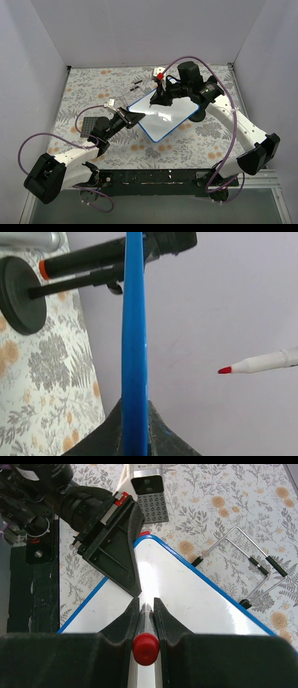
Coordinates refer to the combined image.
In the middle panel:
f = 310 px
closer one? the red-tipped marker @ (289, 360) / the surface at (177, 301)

red-tipped marker @ (289, 360)

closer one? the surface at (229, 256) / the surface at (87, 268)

surface at (87, 268)

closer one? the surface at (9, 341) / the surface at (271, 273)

surface at (9, 341)

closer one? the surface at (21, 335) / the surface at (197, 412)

surface at (21, 335)

